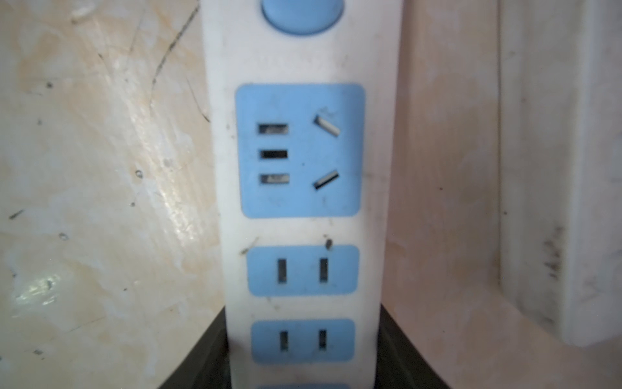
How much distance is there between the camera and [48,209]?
8.2cm

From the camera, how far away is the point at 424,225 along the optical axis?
4.07 inches

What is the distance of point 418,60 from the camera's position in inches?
3.46

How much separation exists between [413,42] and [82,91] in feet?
0.404

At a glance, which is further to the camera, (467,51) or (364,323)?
(467,51)

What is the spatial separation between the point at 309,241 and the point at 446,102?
0.082 m

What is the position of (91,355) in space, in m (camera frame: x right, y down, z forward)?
(-0.093, 0.071, 0.097)

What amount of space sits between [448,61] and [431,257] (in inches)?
3.26

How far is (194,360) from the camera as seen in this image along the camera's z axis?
6.3 cm

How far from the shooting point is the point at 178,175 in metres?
0.084

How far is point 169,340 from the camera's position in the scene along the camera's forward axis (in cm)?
9.8

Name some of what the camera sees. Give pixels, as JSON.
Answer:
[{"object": "small power strip", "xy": [303, 151]}]

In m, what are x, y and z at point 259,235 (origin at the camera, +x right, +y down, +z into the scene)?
(-0.012, 0.013, 0.061)

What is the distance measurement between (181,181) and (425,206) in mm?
106

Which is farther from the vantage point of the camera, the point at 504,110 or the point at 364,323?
the point at 504,110

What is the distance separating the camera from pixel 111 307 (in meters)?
0.092

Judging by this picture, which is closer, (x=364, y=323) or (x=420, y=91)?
(x=364, y=323)

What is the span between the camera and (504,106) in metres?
0.095
